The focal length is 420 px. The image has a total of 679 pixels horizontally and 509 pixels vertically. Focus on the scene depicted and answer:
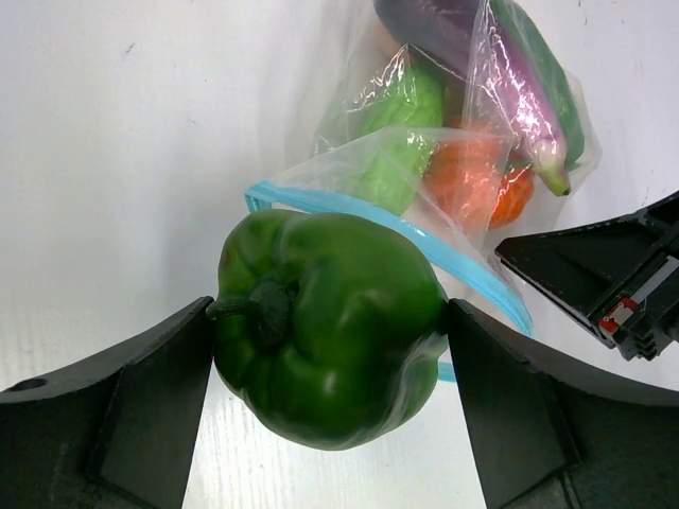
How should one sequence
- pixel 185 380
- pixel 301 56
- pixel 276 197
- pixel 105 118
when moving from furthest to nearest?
pixel 301 56 > pixel 105 118 > pixel 276 197 > pixel 185 380

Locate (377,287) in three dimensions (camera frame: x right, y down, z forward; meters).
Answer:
(0.010, 0.008, 0.112)

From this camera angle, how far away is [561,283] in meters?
0.238

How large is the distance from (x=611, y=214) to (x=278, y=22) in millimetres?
338

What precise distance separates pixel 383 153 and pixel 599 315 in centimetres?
14.5

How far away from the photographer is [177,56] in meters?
0.239

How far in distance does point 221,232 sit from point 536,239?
0.195m

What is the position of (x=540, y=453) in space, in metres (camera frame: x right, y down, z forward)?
(0.040, 0.039, 0.082)

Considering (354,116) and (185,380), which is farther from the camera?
(354,116)

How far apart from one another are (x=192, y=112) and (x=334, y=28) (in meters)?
0.121

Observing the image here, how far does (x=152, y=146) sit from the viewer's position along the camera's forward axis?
8.97 inches

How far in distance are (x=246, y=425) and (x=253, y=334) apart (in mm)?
132

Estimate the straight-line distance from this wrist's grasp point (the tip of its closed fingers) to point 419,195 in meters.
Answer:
0.123

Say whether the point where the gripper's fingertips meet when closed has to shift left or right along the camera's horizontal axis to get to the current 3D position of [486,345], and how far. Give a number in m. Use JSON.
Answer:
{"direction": "right", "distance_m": 0.041}

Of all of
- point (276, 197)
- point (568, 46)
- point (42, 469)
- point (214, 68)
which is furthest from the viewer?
point (568, 46)

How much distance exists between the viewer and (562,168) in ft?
0.834

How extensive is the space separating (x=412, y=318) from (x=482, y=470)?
4.7 cm

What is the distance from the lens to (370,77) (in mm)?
293

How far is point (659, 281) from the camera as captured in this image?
0.656 feet

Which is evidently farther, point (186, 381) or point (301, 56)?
point (301, 56)

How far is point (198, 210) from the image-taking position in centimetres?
23.4

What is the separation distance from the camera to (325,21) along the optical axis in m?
0.283

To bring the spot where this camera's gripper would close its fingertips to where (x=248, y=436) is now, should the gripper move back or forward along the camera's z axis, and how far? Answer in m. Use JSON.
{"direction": "forward", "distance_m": 0.081}

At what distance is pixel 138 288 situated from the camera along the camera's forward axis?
0.216m

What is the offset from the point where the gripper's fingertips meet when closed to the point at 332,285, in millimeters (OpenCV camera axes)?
(0, -12, -40)

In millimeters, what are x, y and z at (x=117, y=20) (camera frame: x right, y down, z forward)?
(-125, -133, 228)

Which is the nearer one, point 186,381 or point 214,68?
point 186,381
